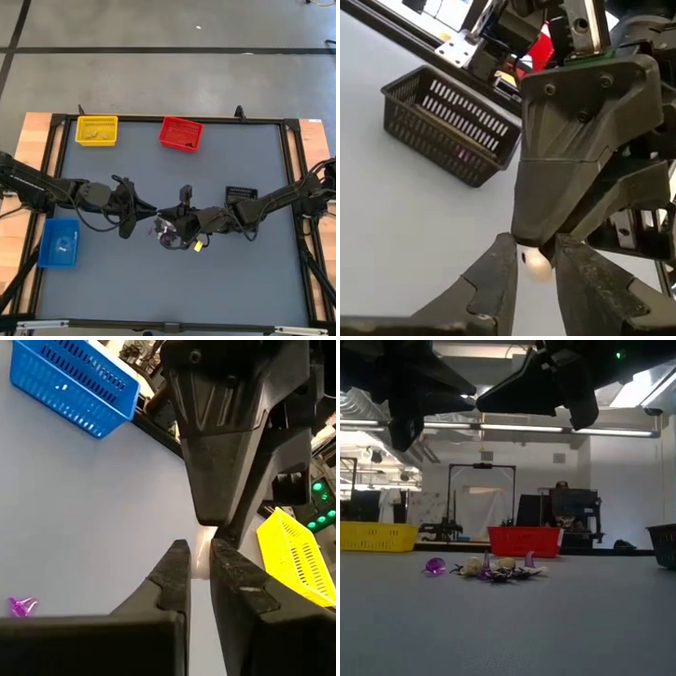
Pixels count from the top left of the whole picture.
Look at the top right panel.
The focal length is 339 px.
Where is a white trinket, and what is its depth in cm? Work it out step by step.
Position in the image: (535, 264)
Opposite edges: (528, 247), (547, 281)
Span in the image = sqrt((547 - 528)^2 + (281 - 247)^2) = 39 px
Physical span: about 1.3 cm
Distance from the camera = focal length * physical span / span in the image = 339 * 1.3 / 39 = 11.3 cm
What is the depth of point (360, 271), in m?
0.260
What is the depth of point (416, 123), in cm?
35.7
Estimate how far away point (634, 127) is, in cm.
13.6
